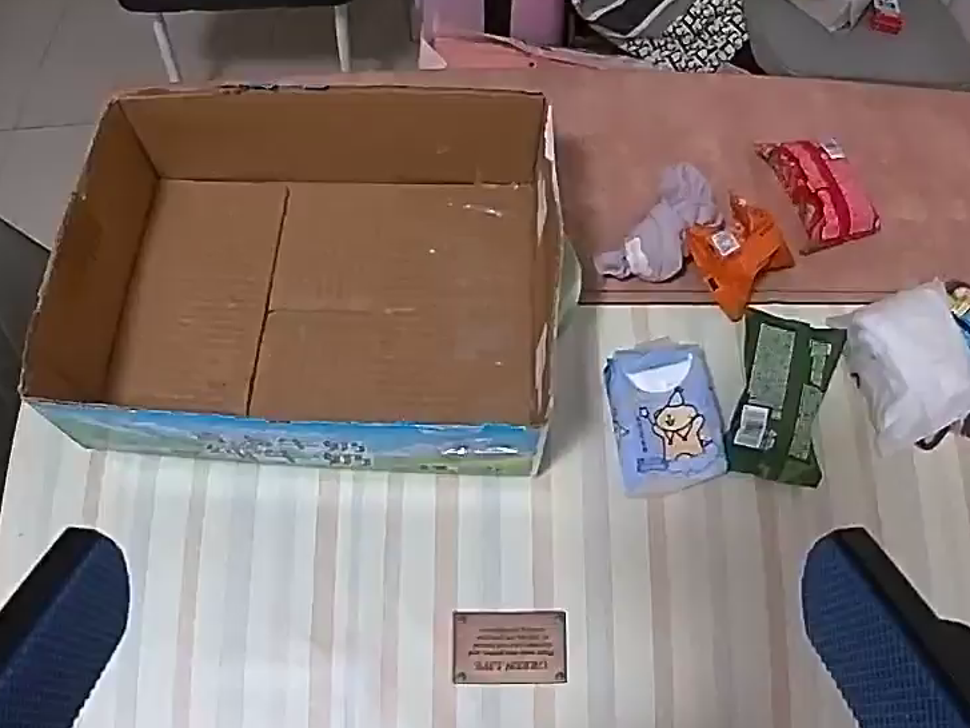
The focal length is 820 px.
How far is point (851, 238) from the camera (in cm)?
64.9
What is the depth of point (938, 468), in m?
0.551
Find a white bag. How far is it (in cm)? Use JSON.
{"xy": [913, 368], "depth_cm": 54.1}
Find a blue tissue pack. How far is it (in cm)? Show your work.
Position in the image: (666, 421)
Edge pixels: (651, 343), (680, 489)
Apparent size = √((680 - 651)² + (489 - 343)²) = 149 px
True size ≈ 10.5 cm
Depth = focal length · true size / apparent size = 820 · 10.5 / 149 = 57.8 cm
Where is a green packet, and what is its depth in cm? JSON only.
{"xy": [786, 394], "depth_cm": 54.9}
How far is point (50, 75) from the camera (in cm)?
174.5
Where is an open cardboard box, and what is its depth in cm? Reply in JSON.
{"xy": [299, 281], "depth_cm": 63.2}
